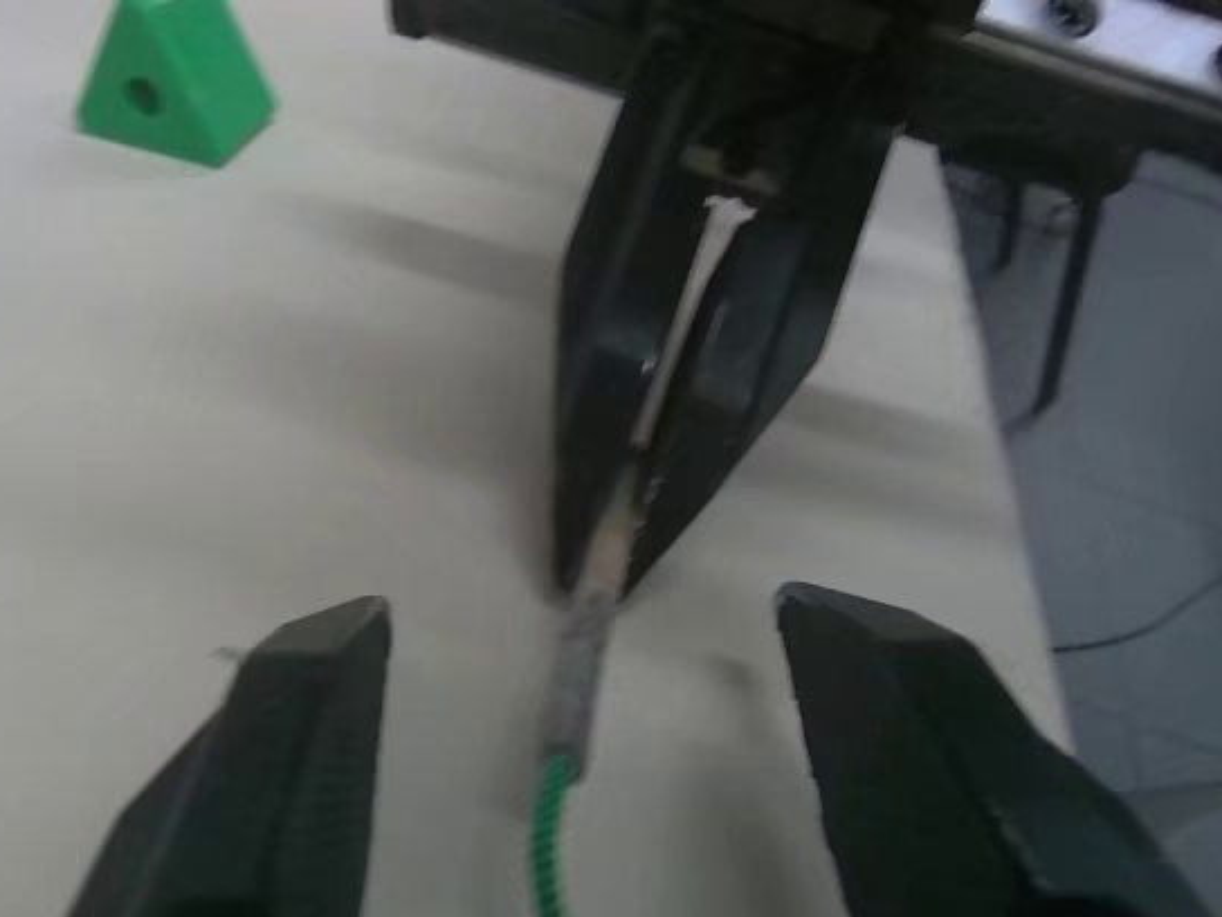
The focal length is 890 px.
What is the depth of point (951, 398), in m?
0.164
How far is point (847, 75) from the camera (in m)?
0.108
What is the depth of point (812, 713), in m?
0.085
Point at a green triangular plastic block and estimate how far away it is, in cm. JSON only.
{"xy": [176, 88], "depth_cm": 17.2}
